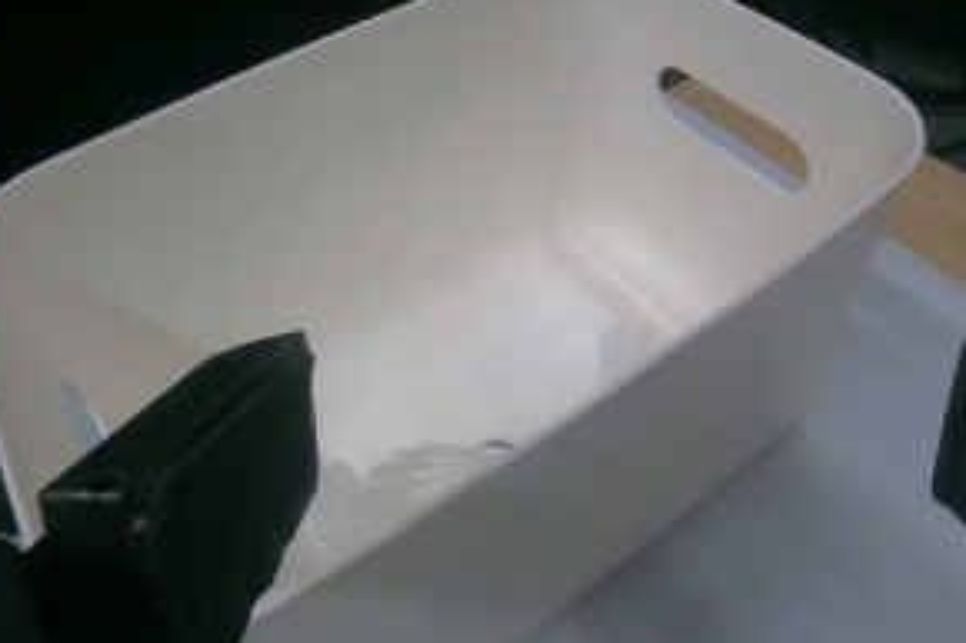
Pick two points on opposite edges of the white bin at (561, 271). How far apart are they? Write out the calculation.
Real size ≈ 22.0 cm
Edges: (276, 60), (637, 547)
Size in the image = √((637 − 276)² + (547 − 60)²) = 606 px
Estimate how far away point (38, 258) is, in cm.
23.6
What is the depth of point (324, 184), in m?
0.300
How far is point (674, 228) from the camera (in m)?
0.348
